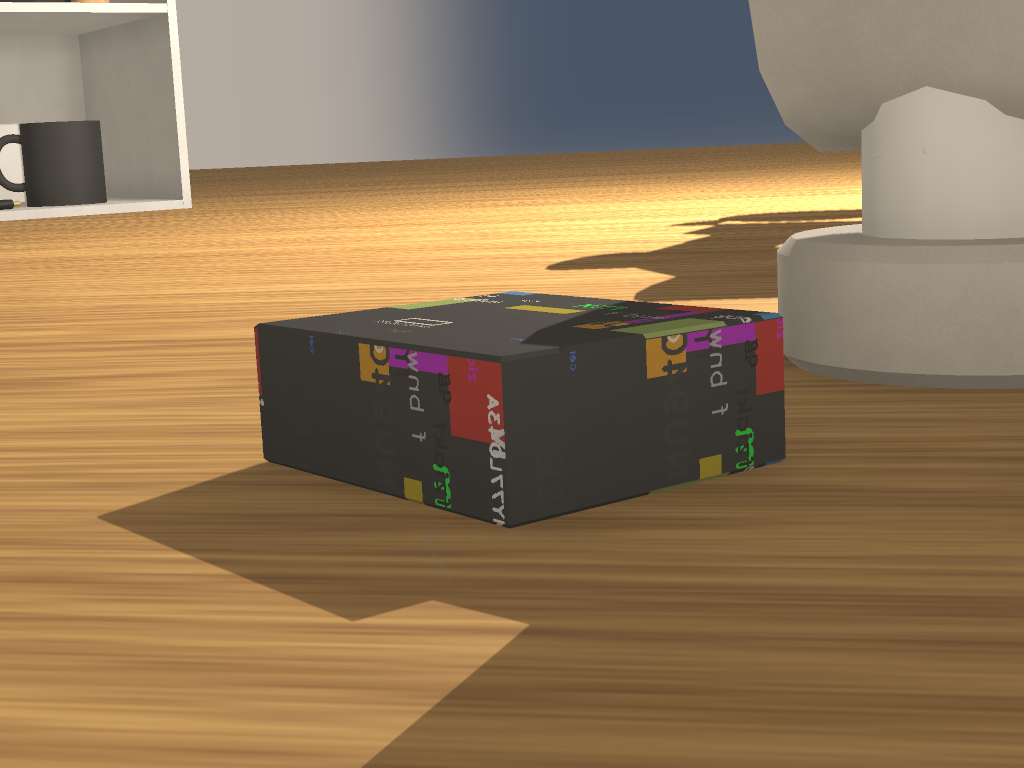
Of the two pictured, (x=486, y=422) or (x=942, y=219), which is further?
(x=942, y=219)

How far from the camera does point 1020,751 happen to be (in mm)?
161

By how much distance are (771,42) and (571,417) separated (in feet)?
0.591

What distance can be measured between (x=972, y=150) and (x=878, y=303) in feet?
0.151

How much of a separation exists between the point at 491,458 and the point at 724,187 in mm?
1417

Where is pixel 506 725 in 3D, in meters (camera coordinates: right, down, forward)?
(-0.001, 0.039, 0.175)

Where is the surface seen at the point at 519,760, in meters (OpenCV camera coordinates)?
(0.001, 0.041, 0.165)

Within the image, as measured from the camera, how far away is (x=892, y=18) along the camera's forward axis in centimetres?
38.2

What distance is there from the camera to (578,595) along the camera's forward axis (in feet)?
0.731

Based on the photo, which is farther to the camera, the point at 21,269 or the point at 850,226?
the point at 21,269

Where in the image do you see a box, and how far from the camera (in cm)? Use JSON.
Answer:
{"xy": [523, 400], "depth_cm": 26.0}

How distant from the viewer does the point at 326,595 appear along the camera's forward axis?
0.229m

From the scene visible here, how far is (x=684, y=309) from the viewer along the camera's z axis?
311mm

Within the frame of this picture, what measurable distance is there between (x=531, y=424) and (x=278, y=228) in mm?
1013

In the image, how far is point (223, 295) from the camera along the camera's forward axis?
2.303 feet

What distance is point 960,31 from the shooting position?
0.371m

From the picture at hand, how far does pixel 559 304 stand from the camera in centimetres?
33.1

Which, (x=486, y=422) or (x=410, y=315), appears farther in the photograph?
(x=410, y=315)
